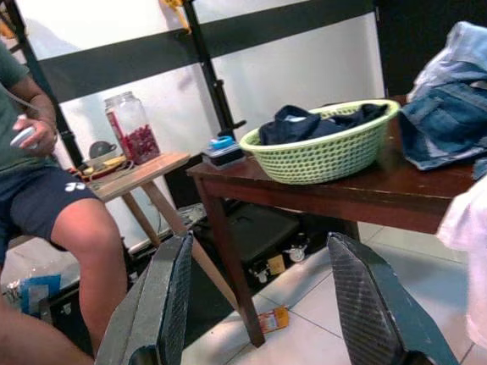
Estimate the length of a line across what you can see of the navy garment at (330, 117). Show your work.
Actual size ≈ 23.2 cm
Edges: (260, 128), (385, 110)
Size in the image = √((385 − 260)² + (128 − 110)²) = 126 px
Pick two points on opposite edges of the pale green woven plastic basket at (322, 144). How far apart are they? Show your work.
Actual size ≈ 21.7 cm
Edges: (259, 163), (386, 126)
Size in the image = √((386 − 259)² + (163 − 126)²) = 132 px
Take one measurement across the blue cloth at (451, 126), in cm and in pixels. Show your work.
Actual size ≈ 10.6 cm
Edges: (440, 85), (460, 159)
Size in the image = √((460 − 440)² + (159 − 85)²) = 77 px
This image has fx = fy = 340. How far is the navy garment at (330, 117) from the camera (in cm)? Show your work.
Depth = focal length × actual size / size in the image = 340 × 23.2 / 126 = 62.6 cm
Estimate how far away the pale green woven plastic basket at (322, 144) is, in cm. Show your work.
Depth = focal length × actual size / size in the image = 340 × 21.7 / 132 = 55.9 cm
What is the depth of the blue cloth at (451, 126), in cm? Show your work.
Depth = focal length × actual size / size in the image = 340 × 10.6 / 77 = 46.8 cm
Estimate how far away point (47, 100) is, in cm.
101.6
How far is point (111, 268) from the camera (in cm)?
76.8
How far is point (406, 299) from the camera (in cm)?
7.6
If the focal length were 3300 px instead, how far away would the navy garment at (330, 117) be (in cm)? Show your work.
Depth = focal length × actual size / size in the image = 3300 × 23.2 / 126 = 607.6 cm
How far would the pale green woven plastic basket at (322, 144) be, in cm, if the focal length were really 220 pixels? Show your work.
Depth = focal length × actual size / size in the image = 220 × 21.7 / 132 = 36.2 cm
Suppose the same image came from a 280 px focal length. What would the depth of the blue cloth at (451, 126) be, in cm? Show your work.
Depth = focal length × actual size / size in the image = 280 × 10.6 / 77 = 38.5 cm
